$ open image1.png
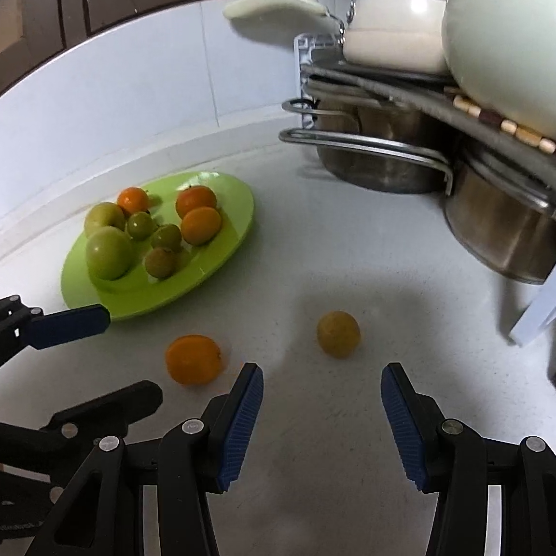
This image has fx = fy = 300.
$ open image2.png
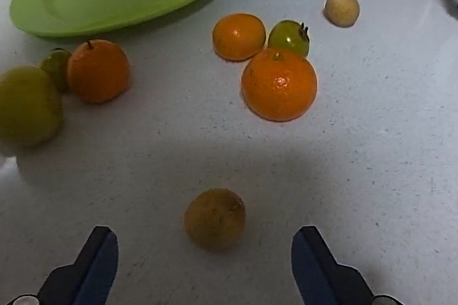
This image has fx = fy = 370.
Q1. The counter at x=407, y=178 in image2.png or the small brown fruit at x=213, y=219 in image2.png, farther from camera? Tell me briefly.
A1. Farther: the counter

